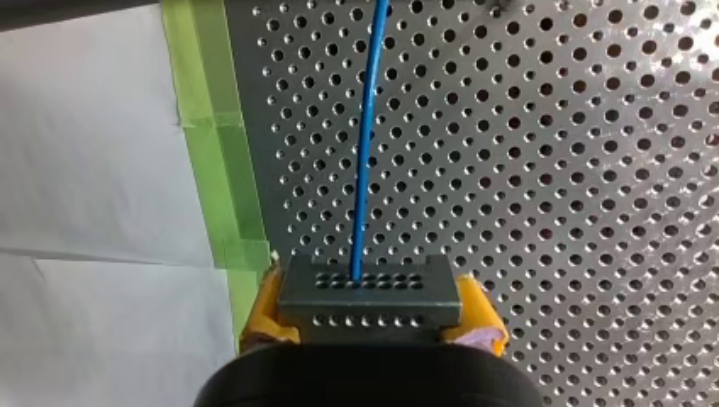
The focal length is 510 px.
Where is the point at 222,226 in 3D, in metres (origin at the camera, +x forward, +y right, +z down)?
(0.418, -0.114, 0.007)

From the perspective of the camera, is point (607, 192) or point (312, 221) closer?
point (607, 192)

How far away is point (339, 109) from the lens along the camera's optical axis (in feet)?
1.217

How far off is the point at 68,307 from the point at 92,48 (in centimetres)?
24.8

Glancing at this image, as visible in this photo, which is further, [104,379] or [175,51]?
[104,379]

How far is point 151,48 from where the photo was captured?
0.383 m

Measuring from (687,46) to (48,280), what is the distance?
1.789ft

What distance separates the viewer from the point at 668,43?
0.312 metres

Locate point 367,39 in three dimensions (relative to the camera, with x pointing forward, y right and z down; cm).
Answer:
(34.7, 0.4, -12.1)

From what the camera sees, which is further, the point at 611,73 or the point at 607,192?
the point at 607,192

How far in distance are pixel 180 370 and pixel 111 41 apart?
0.971 feet

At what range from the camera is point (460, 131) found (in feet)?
1.162

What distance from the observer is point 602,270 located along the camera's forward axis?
0.365 metres

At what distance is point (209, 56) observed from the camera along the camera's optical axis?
0.375 m

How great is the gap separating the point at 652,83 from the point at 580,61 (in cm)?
4.6

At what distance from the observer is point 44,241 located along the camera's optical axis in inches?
18.80

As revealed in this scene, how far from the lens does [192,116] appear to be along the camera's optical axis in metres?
0.393
